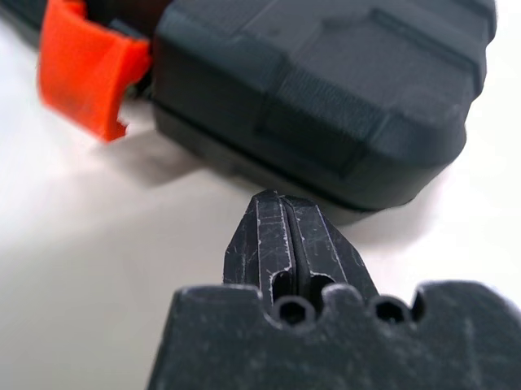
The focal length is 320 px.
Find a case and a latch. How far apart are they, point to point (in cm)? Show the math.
Case: pixel (326, 89), depth ≈ 8.5 cm
Latch: pixel (85, 73), depth ≈ 9.5 cm
Difference across the image ≈ 7.0 cm
Depth difference = 9.5 − 8.5 = 1.0 cm
Total distance = √(difference across the image² + depth difference²) = √(7.0² + 1.0²) = 7.1 cm
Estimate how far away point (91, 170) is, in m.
0.122
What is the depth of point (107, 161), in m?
0.125
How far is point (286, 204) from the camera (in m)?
0.082
